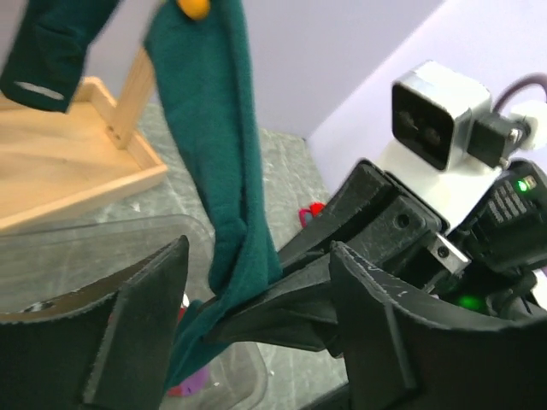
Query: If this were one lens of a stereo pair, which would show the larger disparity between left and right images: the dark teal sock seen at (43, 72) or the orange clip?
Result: the orange clip
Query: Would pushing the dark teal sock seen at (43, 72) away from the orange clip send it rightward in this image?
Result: no
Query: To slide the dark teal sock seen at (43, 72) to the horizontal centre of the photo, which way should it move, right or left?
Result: right
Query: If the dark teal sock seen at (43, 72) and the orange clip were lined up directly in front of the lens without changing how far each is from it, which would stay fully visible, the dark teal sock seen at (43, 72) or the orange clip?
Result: the orange clip
